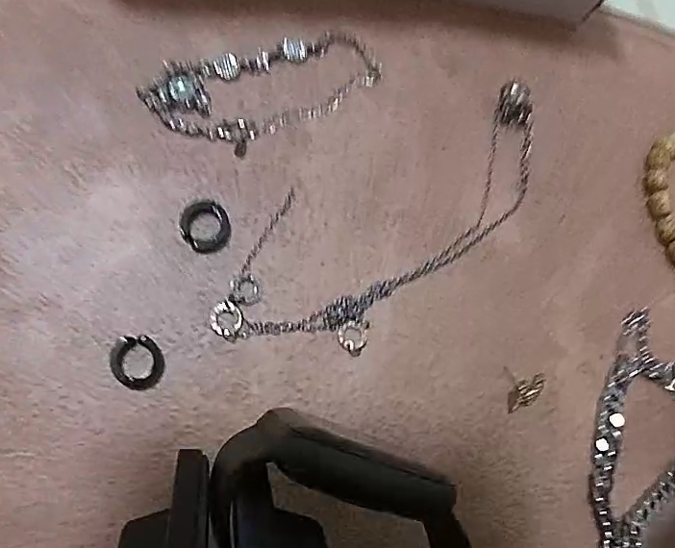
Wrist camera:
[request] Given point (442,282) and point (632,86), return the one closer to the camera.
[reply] Point (442,282).
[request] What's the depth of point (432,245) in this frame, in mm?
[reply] 170mm.
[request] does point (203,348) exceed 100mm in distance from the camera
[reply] Yes.
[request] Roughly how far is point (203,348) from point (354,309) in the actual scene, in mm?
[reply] 42mm.
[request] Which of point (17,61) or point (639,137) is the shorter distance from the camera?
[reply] Point (17,61).
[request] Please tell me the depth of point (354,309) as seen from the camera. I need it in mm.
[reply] 160mm.
